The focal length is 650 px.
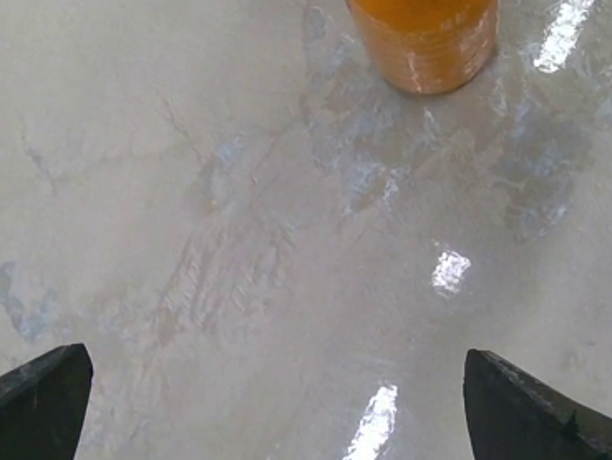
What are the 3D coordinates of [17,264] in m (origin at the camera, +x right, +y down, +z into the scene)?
(-0.177, 0.021, 0.395)

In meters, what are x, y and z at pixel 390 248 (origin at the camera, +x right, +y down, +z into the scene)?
(0.042, 0.009, 0.320)

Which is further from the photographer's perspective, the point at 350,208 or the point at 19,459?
the point at 350,208

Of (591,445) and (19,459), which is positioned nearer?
(591,445)

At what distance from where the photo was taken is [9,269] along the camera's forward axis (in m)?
0.396

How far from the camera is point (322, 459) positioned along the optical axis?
0.316m

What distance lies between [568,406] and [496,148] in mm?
221

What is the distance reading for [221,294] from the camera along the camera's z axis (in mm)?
347

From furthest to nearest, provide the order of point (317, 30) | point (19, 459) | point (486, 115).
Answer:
point (317, 30)
point (486, 115)
point (19, 459)

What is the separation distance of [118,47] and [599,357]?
12.37 inches

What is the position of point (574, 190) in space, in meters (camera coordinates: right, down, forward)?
(0.123, -0.018, 0.296)

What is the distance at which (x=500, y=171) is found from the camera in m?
0.308

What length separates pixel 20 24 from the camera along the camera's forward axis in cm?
42.1

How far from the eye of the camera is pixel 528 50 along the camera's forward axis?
0.312 meters

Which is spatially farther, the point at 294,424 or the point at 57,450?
the point at 294,424

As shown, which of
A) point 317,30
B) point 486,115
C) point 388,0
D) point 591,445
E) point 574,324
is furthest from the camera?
point 317,30

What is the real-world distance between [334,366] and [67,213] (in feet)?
0.616

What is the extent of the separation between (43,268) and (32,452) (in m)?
0.292

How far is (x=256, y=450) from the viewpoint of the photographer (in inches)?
12.91

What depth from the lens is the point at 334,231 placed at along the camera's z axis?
1.087 ft

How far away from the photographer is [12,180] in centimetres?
40.5

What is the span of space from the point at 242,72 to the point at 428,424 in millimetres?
210

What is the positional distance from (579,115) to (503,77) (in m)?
0.040
